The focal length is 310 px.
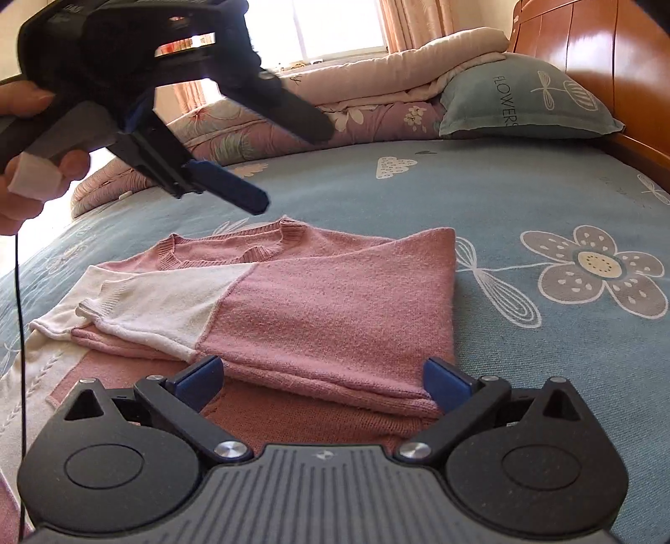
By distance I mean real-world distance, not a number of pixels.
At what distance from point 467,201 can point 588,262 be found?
164 millimetres

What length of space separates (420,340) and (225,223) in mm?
343

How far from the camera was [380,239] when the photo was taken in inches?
10.69

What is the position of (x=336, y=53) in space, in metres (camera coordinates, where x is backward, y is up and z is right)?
(-1.837, 1.740, 0.100)

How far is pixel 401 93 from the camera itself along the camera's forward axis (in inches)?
25.82

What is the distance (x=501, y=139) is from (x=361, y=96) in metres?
0.359

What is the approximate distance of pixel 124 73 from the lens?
0.087 metres

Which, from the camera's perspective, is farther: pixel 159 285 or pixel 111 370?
pixel 159 285

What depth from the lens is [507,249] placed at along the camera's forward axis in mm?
239

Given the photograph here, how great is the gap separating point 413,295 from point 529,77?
0.627m

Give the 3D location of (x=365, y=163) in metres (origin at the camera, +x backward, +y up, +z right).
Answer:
(-0.526, 0.223, 0.075)

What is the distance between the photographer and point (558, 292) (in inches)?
7.16

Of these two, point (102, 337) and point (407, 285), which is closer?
point (407, 285)

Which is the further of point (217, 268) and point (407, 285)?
point (217, 268)

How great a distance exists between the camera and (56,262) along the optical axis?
0.550 meters

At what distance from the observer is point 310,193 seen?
1.445 ft

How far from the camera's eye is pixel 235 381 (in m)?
0.173
